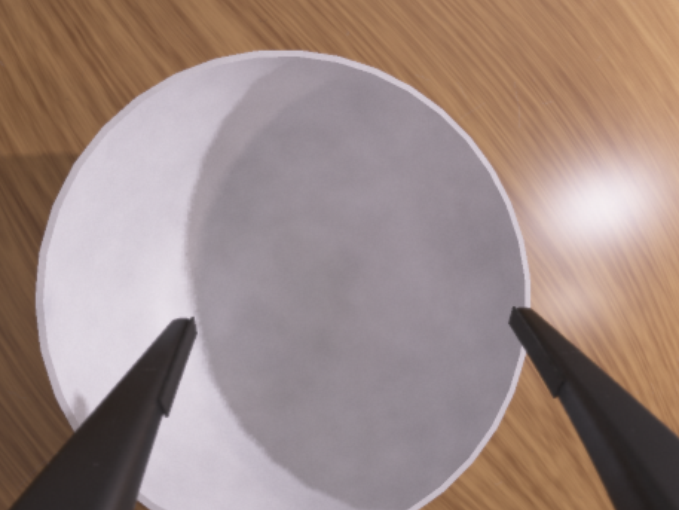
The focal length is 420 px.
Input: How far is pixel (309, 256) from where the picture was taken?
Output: 21.3 centimetres
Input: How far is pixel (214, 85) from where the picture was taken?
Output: 14.7 centimetres
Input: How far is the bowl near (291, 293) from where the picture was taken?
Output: 20.8 centimetres
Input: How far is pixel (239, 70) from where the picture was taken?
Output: 14.4 centimetres
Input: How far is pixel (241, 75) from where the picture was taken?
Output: 14.7 centimetres
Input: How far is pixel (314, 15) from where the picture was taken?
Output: 23.6 centimetres
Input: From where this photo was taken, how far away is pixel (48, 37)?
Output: 18.5 centimetres
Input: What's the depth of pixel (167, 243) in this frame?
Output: 18.2 centimetres
